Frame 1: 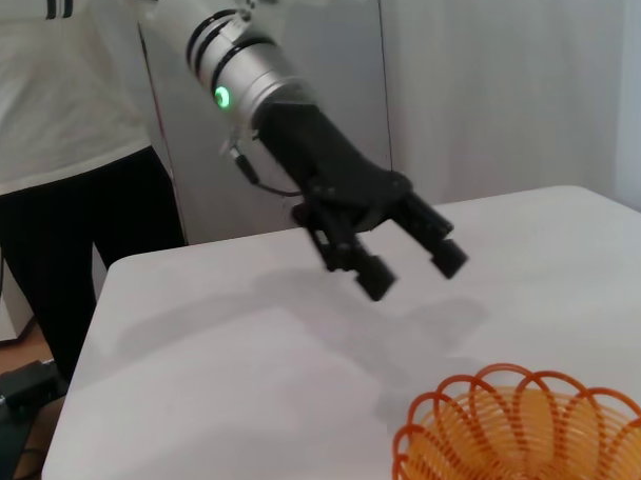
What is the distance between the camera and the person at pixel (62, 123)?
112 cm, roughly.
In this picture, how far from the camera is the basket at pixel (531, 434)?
It's about 37 cm away.
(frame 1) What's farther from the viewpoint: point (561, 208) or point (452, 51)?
Point (452, 51), by depth.
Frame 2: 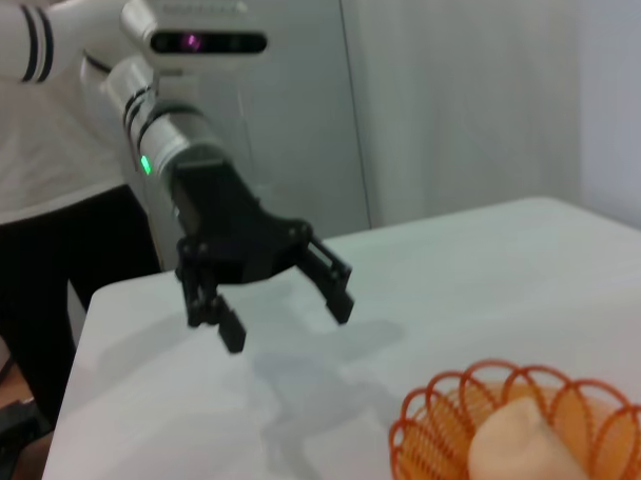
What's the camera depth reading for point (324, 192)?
I'd estimate 211 cm.
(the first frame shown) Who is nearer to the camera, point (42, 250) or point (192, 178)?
point (42, 250)
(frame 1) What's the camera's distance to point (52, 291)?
Point (52, 291) sits about 130 cm away.
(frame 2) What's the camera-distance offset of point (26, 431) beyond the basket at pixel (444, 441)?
It's 129 cm farther away.
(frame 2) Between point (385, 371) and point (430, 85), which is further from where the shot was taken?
point (430, 85)
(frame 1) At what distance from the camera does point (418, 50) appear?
I'd estimate 167 cm.
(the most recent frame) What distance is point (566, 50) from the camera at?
The camera is 98 cm from point (566, 50).
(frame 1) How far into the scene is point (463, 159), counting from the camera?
152 cm or so.
